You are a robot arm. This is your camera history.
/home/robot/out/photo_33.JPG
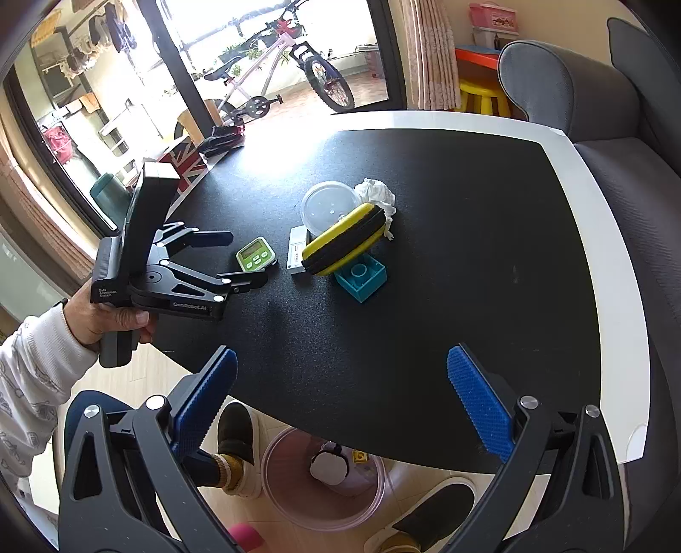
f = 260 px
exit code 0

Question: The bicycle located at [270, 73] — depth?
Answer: roughly 1226 mm

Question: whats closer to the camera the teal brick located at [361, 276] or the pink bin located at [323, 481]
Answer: the teal brick

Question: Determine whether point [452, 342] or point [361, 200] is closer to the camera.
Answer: point [452, 342]

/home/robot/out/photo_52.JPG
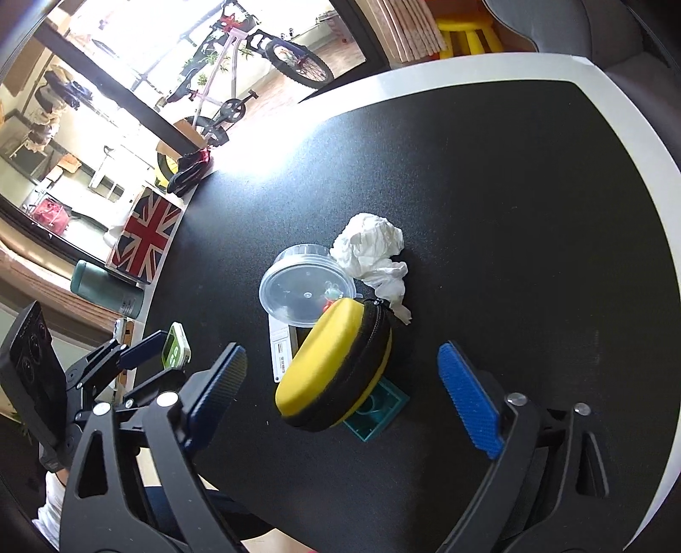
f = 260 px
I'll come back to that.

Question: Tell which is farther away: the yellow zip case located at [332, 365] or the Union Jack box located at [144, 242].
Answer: the Union Jack box

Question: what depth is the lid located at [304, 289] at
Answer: roughly 156 mm

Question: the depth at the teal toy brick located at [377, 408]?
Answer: roughly 123 mm

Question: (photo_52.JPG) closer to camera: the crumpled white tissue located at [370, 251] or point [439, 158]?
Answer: the crumpled white tissue located at [370, 251]

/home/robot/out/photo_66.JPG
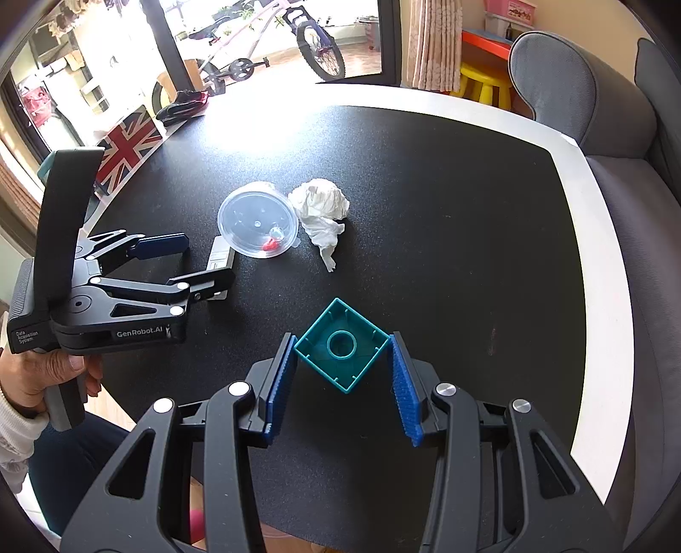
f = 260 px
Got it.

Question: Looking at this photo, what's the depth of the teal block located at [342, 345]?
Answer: roughly 111 mm

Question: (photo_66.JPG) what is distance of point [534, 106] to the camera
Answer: roughly 324 mm

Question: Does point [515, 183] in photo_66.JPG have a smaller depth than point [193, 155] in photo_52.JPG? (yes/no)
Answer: yes

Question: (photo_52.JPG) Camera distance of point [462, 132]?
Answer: roughly 190 mm

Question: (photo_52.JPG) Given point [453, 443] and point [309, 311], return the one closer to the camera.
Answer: point [453, 443]

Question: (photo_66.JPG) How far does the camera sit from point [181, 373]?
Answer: roughly 163 mm

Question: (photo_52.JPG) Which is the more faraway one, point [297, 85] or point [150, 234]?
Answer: point [297, 85]

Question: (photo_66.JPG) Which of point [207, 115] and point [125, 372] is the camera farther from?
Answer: point [207, 115]

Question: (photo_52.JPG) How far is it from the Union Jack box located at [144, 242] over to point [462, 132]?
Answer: roughly 513 mm

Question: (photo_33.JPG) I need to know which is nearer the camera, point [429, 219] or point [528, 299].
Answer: point [528, 299]

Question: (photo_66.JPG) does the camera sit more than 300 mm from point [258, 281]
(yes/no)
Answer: no

